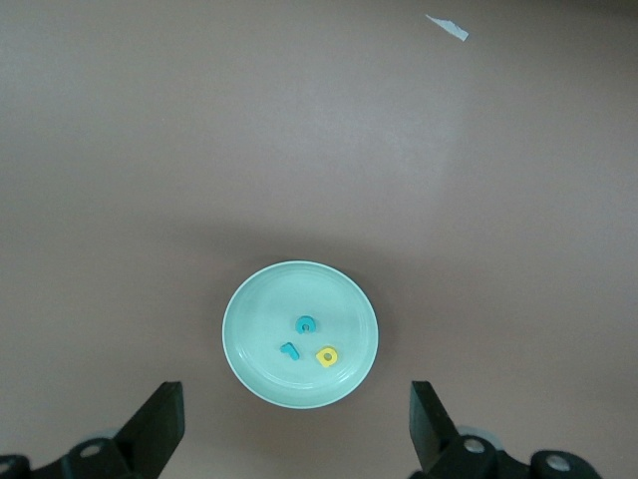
Is the round mint-green plate's width under 10 centimetres? True or false?
false

